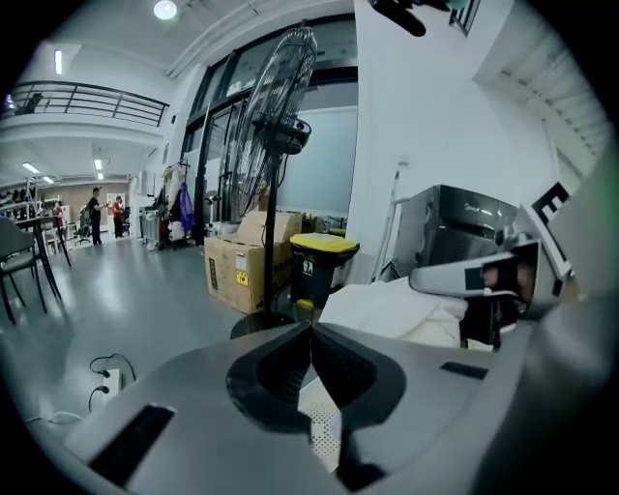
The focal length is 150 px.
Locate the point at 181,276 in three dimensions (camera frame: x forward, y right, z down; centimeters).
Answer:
(125.7, -135.2, 28.5)

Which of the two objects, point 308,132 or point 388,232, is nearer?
point 308,132

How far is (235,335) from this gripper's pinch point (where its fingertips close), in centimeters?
82.6

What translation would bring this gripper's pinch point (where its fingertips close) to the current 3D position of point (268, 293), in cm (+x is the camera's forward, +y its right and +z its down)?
(58.4, -20.5, 16.6)

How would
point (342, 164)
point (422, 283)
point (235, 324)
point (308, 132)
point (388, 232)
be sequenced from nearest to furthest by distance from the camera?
1. point (422, 283)
2. point (308, 132)
3. point (388, 232)
4. point (235, 324)
5. point (342, 164)

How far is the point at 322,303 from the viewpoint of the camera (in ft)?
3.19

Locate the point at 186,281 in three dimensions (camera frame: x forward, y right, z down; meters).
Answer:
(1.170, -1.196, 0.319)

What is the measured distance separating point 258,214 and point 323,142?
3.453 feet

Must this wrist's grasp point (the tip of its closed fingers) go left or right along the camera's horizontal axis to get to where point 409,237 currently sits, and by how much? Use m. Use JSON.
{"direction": "right", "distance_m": 0.428}

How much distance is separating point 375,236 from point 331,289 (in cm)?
52.9

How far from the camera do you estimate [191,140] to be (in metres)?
2.30

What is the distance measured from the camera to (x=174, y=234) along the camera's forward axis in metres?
1.92

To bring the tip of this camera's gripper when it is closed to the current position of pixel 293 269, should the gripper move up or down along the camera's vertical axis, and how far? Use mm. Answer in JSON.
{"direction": "down", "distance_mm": 95}

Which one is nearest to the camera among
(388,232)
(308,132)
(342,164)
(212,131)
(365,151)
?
(308,132)

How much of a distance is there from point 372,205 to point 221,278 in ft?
4.04

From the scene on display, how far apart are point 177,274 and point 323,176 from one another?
192.3cm

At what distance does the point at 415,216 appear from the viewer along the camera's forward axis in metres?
0.49

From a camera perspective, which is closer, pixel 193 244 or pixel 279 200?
pixel 279 200

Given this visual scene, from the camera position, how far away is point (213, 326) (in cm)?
75.5

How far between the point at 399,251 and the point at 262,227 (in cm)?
103.0

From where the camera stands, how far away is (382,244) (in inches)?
25.19

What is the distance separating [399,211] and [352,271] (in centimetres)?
59.1

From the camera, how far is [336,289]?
1022 mm

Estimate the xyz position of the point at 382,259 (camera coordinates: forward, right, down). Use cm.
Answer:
(62.6, 34.2, 4.7)

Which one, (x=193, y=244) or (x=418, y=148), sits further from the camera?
(x=193, y=244)

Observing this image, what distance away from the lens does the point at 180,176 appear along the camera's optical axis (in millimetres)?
1843

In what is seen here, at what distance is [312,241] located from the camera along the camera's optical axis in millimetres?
903
